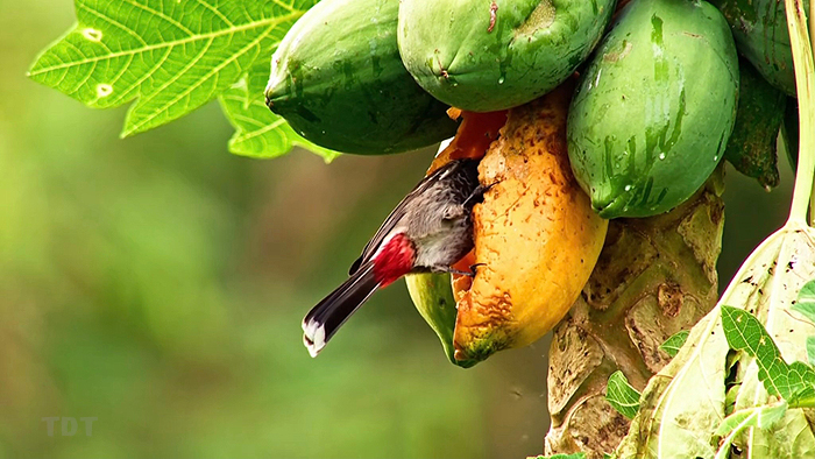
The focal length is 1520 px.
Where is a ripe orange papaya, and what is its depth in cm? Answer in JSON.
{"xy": [523, 235], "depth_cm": 91.1}
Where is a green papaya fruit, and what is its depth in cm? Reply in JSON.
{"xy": [756, 127], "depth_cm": 95.3}
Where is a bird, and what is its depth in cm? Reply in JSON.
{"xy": [405, 245], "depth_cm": 110.8}
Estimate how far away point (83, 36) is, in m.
1.128
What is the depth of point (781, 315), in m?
0.852
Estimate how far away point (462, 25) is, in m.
0.873
